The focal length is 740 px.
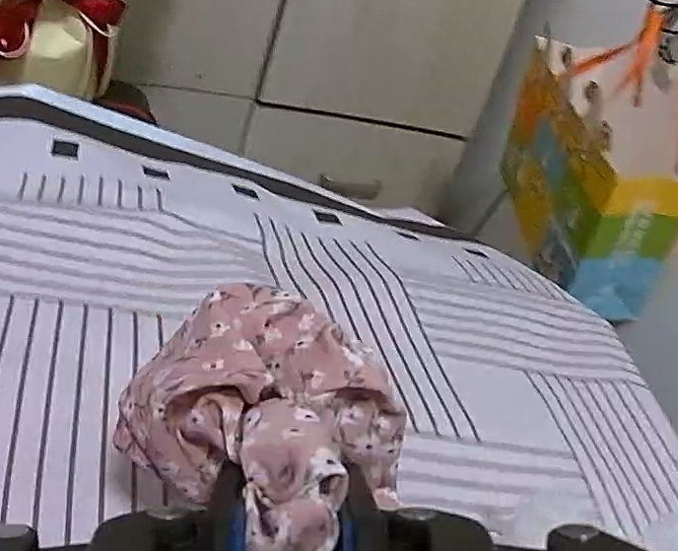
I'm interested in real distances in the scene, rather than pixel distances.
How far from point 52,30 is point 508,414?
55.2cm

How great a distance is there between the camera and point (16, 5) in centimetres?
60.5

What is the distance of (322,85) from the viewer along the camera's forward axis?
3.255 feet

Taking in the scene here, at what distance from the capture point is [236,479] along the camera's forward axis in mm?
128

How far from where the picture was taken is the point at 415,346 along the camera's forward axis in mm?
339

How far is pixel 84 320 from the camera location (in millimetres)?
278

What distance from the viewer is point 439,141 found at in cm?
110.6

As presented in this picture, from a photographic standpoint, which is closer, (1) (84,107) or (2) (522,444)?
(2) (522,444)

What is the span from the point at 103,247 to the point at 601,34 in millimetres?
773

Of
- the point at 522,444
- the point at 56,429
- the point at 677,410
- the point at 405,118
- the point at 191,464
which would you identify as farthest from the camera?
the point at 405,118

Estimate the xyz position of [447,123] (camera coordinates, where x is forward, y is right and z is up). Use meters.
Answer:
(1.090, 0.166, 0.230)

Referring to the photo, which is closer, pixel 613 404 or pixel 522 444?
pixel 522 444

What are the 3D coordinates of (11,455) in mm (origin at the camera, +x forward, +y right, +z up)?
(216, -106, -58)

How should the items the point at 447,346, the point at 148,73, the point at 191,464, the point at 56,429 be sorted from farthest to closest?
the point at 148,73
the point at 447,346
the point at 56,429
the point at 191,464

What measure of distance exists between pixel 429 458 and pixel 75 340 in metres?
0.143

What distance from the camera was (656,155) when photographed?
66.5 cm

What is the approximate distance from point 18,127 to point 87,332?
0.176m

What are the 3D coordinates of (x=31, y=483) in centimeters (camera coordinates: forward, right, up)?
(21.1, -9.6, -6.5)

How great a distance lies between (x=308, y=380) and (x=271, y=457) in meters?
0.027

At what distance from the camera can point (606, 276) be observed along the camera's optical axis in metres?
0.712

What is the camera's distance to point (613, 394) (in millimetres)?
376

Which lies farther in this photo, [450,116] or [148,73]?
[450,116]

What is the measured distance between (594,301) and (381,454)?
0.647 metres
